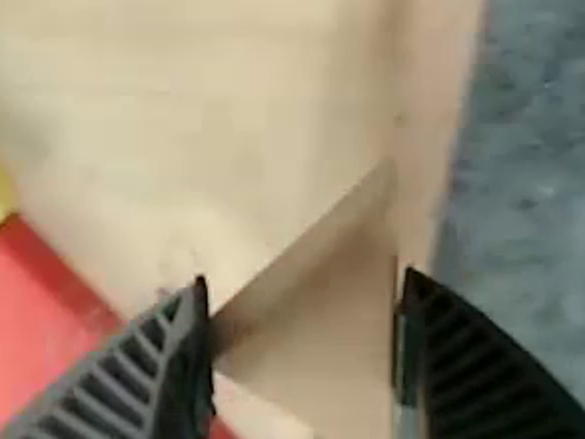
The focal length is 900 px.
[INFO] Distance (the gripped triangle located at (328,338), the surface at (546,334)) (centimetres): 4.6
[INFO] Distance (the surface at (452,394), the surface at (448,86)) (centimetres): 4.5
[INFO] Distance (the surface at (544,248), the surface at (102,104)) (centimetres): 7.2
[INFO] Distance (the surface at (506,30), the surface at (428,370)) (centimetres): 5.2
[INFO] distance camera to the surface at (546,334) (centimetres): 14.8
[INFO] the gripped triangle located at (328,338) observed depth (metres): 0.121
